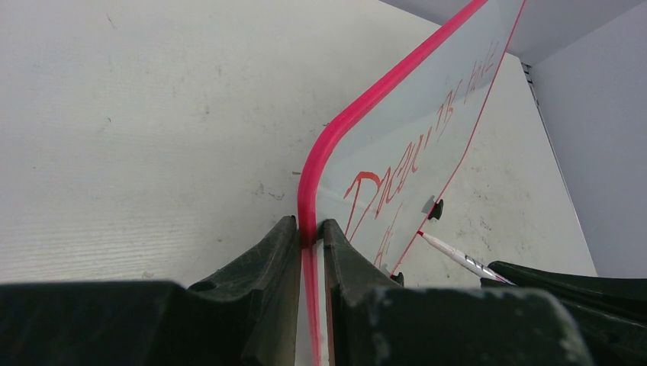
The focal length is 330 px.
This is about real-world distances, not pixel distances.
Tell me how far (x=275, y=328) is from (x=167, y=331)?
4.8 centimetres

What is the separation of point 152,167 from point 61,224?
0.09 m

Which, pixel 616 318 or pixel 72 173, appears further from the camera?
pixel 72 173

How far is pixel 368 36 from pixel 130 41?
1.215ft

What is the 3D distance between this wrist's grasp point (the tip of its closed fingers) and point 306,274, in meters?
0.03

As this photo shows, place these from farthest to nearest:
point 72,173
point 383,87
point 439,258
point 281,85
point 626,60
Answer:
point 626,60, point 439,258, point 281,85, point 72,173, point 383,87

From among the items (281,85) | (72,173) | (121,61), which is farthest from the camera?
(281,85)

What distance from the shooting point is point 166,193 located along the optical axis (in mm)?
323

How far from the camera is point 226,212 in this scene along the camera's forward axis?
0.35 meters

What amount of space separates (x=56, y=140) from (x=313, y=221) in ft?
0.94

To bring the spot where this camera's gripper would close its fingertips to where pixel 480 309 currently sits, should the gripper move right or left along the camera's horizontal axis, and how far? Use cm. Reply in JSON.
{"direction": "right", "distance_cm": 2.1}

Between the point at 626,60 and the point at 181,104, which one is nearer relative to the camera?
the point at 181,104

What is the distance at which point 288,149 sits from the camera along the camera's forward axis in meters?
0.41

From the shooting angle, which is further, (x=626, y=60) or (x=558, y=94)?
(x=558, y=94)

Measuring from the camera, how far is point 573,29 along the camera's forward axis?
776 millimetres

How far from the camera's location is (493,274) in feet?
0.89

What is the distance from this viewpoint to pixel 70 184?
28.5 cm

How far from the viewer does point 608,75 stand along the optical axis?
768 millimetres

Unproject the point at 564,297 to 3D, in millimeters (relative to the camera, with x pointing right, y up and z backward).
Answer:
(185, -84, -249)

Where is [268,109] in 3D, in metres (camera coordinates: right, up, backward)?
(-0.067, 0.097, -0.413)

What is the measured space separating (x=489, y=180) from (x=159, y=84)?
0.56 metres

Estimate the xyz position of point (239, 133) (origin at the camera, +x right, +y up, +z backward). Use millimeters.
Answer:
(-95, 62, -383)

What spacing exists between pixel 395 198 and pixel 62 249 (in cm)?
27.3

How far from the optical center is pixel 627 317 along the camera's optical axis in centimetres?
23.2

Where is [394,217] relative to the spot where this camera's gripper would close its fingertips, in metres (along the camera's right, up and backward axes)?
(0.066, -0.008, -0.124)

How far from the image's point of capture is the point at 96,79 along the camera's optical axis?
32.2cm

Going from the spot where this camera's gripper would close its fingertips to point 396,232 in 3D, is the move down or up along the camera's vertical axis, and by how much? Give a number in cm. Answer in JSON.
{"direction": "down", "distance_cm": 2.5}
